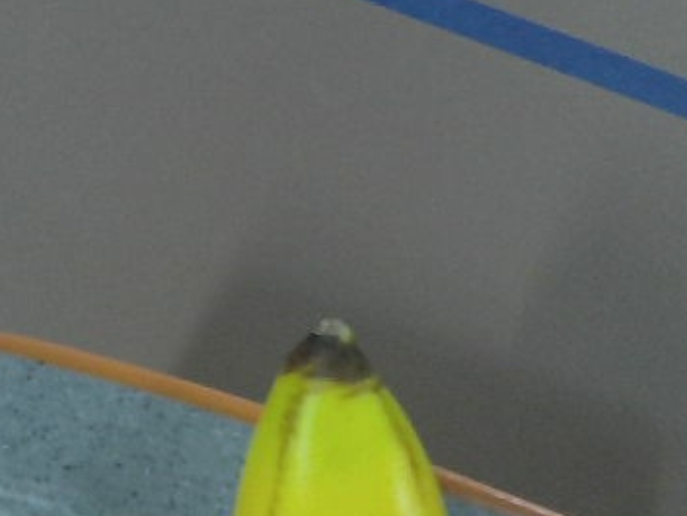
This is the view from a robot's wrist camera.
The front-to-back separation from the surface at column 154, row 452 back to the surface at column 2, row 275 is 5 centimeters.
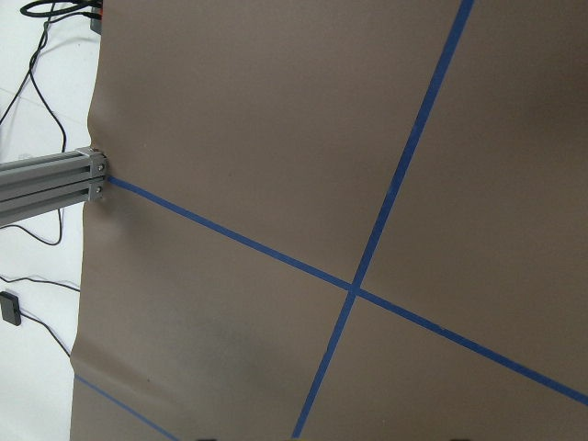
The front-to-back separation from the surface at column 274, row 84 back to the surface at column 109, row 410 is 29 centimeters.
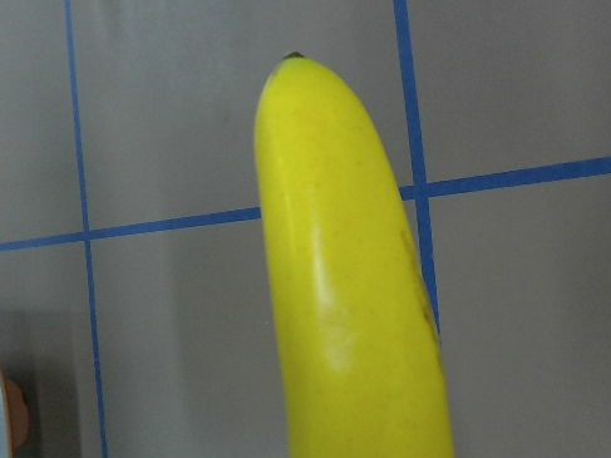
The front-to-back separation from the surface at column 377, row 210 back to the surface at column 266, row 64 is 35 centimeters.
